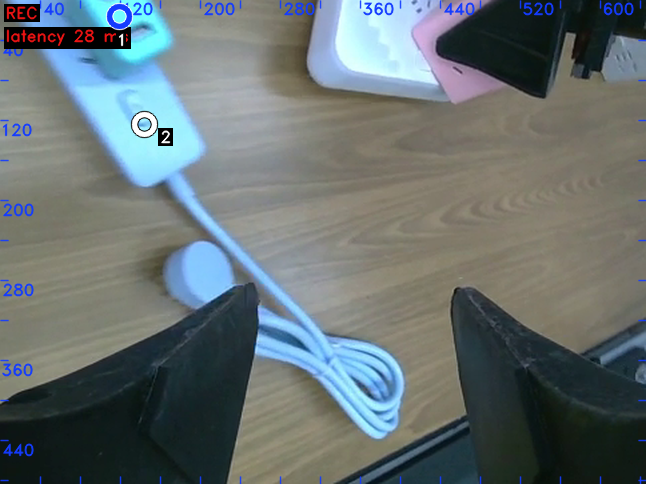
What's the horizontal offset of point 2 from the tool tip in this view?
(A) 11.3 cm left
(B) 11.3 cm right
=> A
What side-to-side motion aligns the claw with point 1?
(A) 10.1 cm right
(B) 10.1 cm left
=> B
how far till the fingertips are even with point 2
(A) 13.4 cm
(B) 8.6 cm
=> A
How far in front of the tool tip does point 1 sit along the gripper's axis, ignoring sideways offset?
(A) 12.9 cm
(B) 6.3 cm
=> A
